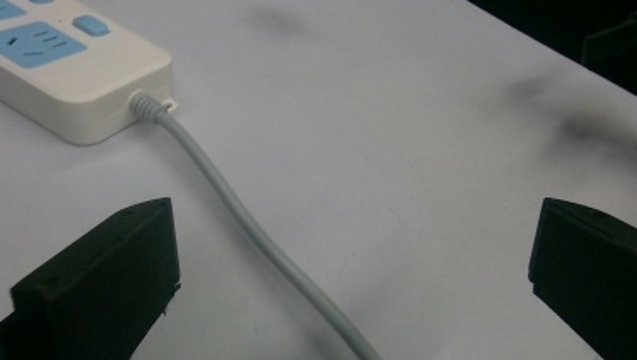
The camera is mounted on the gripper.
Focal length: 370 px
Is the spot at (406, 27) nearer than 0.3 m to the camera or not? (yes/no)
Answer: No
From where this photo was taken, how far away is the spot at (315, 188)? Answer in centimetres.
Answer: 21.3
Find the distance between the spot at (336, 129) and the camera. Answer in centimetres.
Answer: 25.7
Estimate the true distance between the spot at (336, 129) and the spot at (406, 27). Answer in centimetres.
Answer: 23.7
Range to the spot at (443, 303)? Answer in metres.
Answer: 0.183
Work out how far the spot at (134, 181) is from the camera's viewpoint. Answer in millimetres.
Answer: 182
